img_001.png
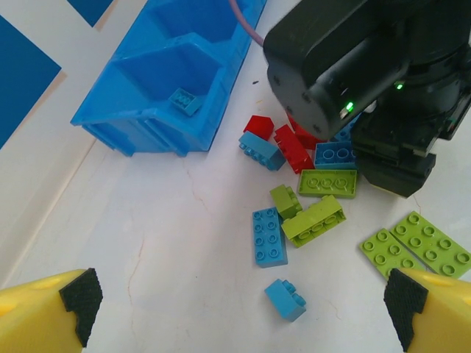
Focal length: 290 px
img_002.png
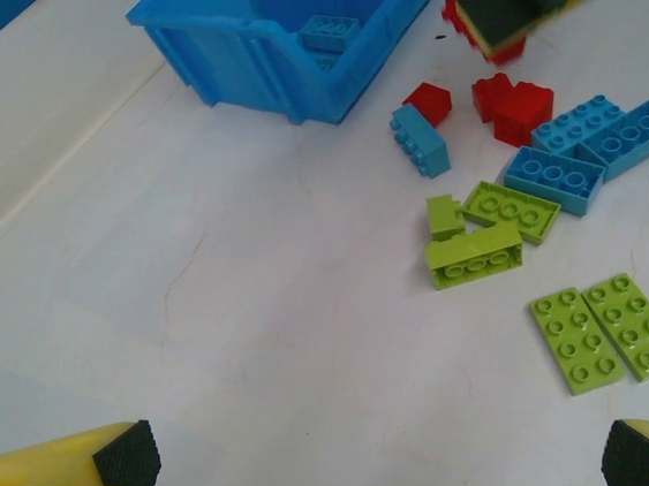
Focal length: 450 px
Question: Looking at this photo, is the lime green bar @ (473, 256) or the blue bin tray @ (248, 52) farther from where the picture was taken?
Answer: Probably the blue bin tray.

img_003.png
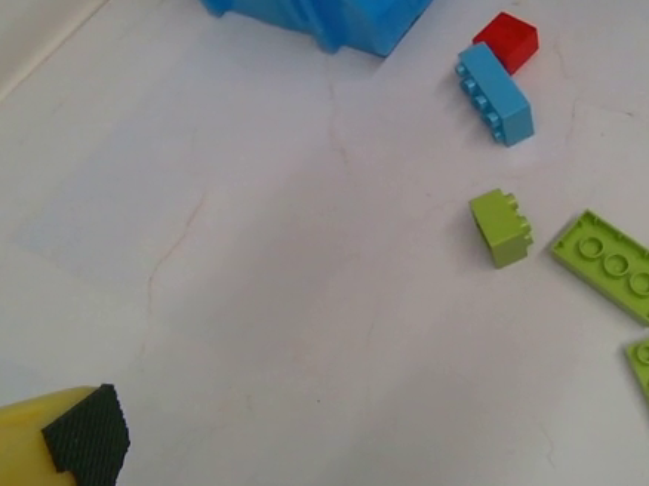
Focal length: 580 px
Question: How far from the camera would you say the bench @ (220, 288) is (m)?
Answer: Around 0.38 meters.

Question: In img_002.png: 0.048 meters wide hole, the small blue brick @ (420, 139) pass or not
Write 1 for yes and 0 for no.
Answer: 1

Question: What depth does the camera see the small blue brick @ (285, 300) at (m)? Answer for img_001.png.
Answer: It's about 0.27 meters away.

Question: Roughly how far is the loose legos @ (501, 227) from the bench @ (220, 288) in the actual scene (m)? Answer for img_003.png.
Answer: ~0.19 meters

